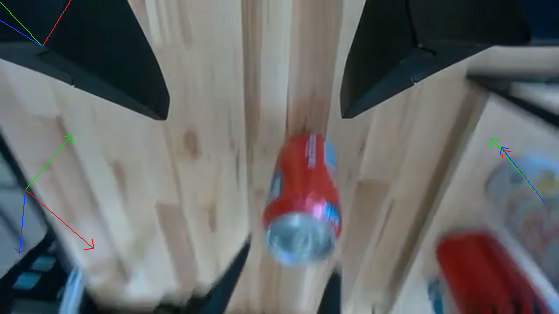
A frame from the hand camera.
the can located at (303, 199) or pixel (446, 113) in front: the can located at (303, 199)
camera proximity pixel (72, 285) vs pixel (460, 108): pixel (460, 108)
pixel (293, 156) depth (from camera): 10.1 inches
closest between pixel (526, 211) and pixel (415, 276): pixel (526, 211)
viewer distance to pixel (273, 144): 12.4 inches
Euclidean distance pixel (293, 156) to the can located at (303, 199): 2.2 inches
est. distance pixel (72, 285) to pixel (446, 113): 25.5 inches
